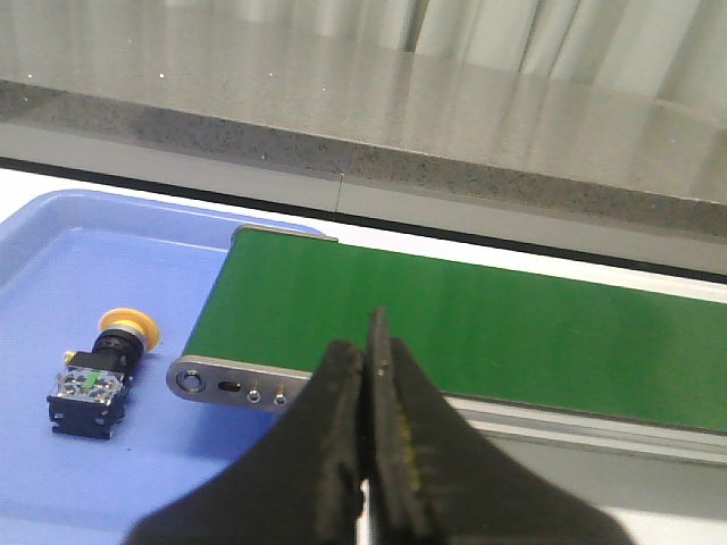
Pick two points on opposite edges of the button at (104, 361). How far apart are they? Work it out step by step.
Physical size ≈ 8.2 cm
Endpoints: (71, 434), (130, 308)
Apparent size = √((130 − 71)² + (434 − 308)²) = 139 px
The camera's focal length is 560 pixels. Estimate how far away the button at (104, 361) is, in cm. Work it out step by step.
Distance from the camera = focal length × physical size / apparent size = 560 × 8.2 / 139 = 33.0 cm
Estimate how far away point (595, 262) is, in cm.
64.2
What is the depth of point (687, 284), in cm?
62.5
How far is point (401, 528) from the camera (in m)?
0.07
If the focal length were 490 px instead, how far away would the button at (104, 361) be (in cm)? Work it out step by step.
Distance from the camera = focal length × physical size / apparent size = 490 × 8.2 / 139 = 28.9 cm
